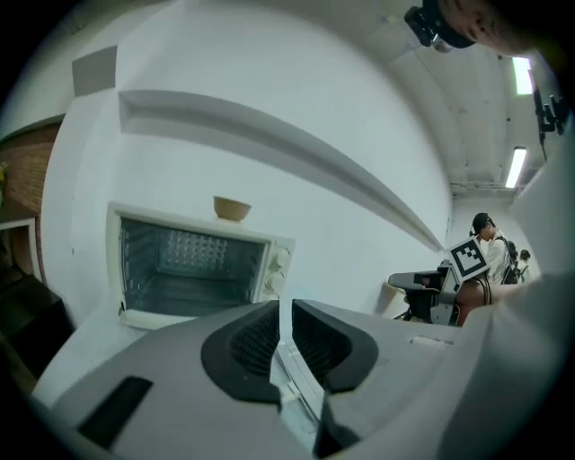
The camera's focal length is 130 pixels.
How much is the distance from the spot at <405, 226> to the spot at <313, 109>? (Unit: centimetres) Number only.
149.7
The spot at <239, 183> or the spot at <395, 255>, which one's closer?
spot at <239, 183>
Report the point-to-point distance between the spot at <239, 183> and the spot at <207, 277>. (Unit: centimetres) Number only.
42.6
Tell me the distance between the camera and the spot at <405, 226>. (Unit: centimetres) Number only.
123.7
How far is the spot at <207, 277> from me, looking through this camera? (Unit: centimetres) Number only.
44.8
